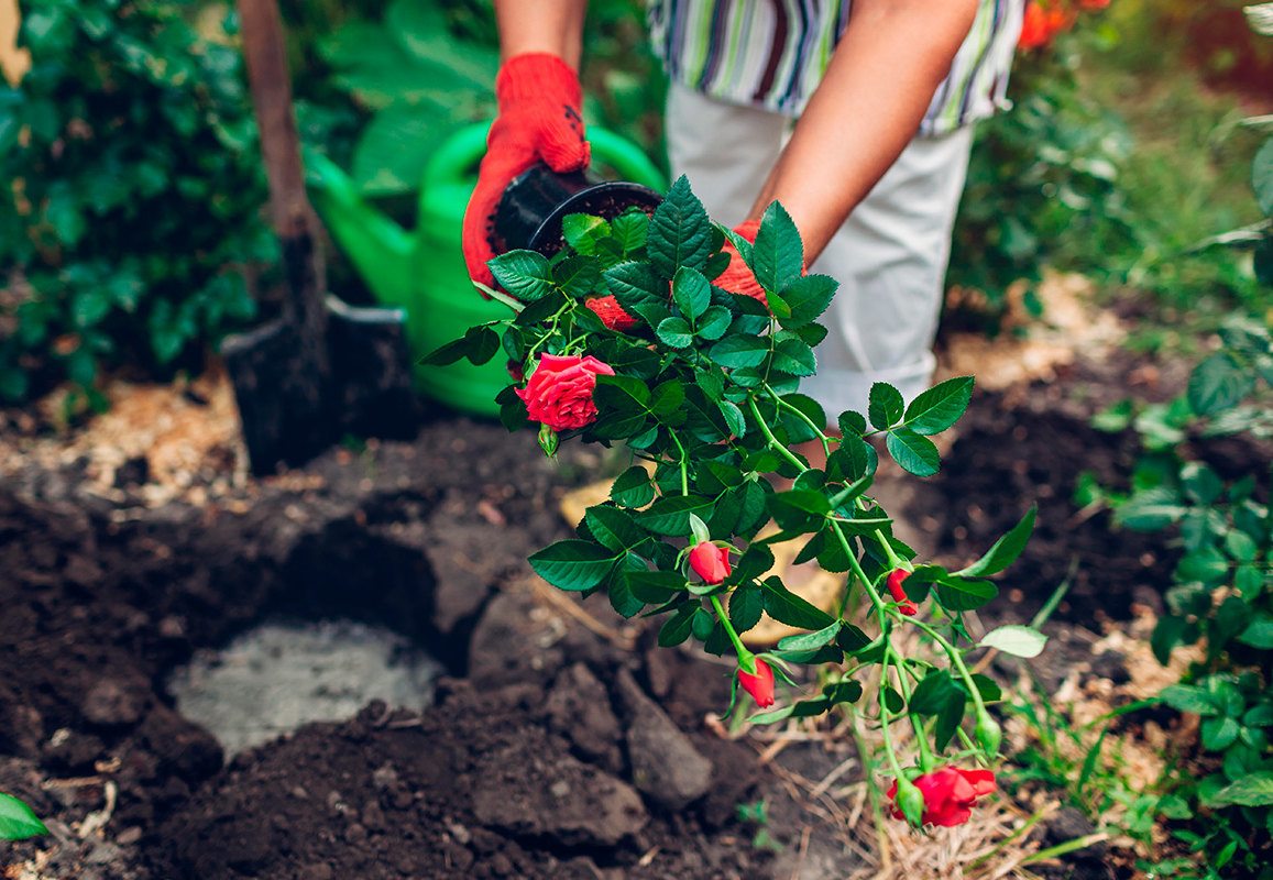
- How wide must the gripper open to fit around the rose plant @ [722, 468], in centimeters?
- 26.8 cm
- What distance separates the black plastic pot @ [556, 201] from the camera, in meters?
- 0.821 m
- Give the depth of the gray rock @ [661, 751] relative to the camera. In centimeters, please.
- 98.5 cm
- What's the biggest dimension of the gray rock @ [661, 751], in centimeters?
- 13.2 cm
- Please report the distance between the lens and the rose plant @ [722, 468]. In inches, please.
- 25.6 in
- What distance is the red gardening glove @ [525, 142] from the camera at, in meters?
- 0.871 m
